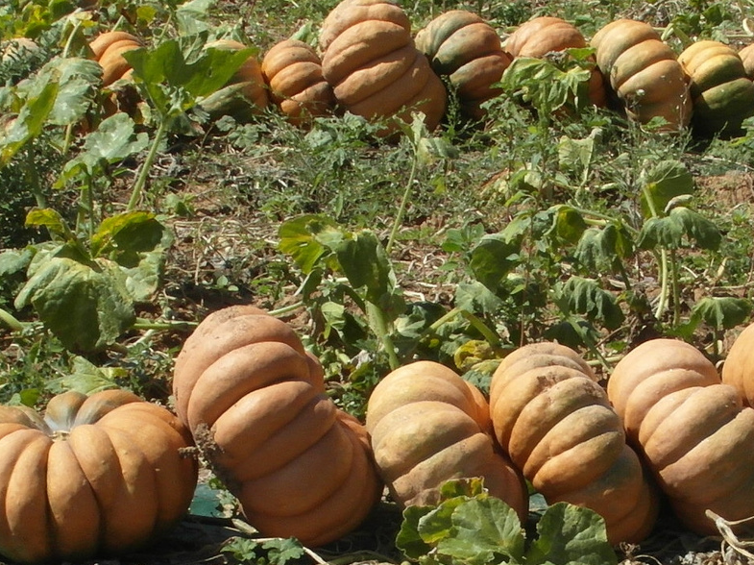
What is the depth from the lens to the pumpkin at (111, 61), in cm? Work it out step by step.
Opposite edges: (101, 33), (118, 80)
True size across the view ≈ 23.0 cm
Size in the image = sqrt((118 - 101)^2 + (80 - 33)^2) = 50 px
Focal length ≈ 1420 px
Distance from the camera = focal length * true size / size in the image = 1420 * 23.0 / 50 = 653.2 cm
